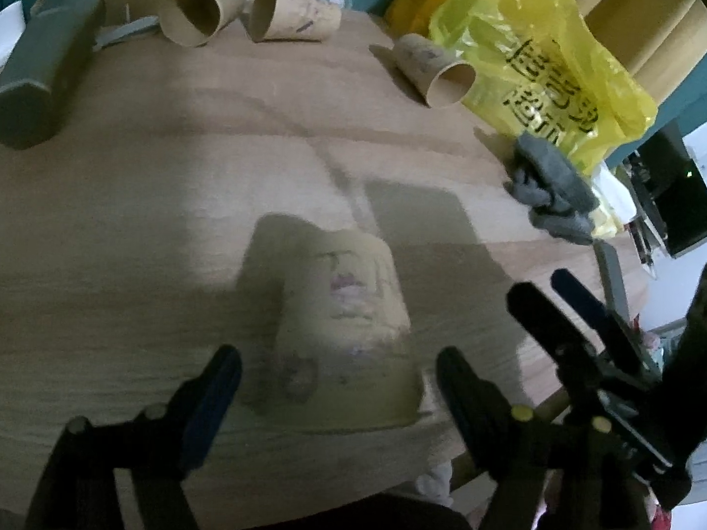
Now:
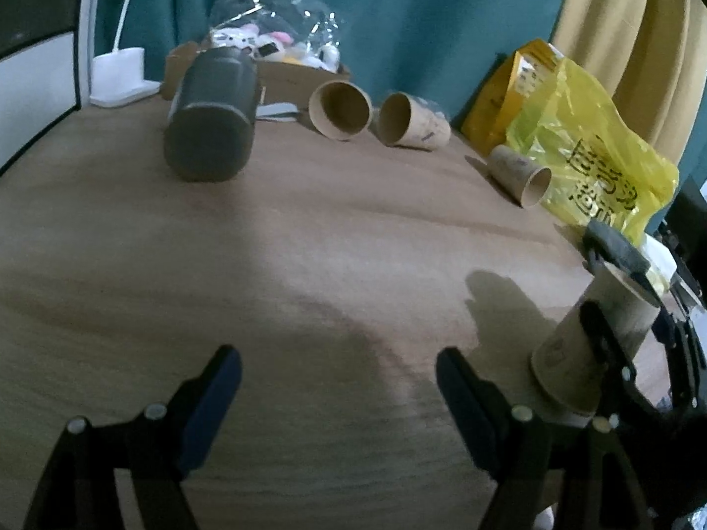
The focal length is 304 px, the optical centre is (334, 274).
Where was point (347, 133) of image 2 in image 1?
[205, 36]
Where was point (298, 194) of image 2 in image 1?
[108, 133]
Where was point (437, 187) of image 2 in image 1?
[299, 85]
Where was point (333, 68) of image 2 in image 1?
out of view
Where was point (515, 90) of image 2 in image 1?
out of view
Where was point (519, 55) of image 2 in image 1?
out of view
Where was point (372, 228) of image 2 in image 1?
[172, 159]
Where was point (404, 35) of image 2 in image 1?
out of view
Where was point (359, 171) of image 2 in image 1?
[194, 82]
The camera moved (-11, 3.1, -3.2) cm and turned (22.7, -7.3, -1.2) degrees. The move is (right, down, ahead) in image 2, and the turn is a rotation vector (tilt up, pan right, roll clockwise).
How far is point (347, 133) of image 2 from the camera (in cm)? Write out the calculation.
In image 1: (205, 36)
Lens distortion: too large to triangulate
Depth by eye ≈ 33.6 cm
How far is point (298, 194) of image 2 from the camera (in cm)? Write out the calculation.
In image 1: (108, 133)
Lens distortion: too large to triangulate
Depth by eye ≈ 23.5 cm
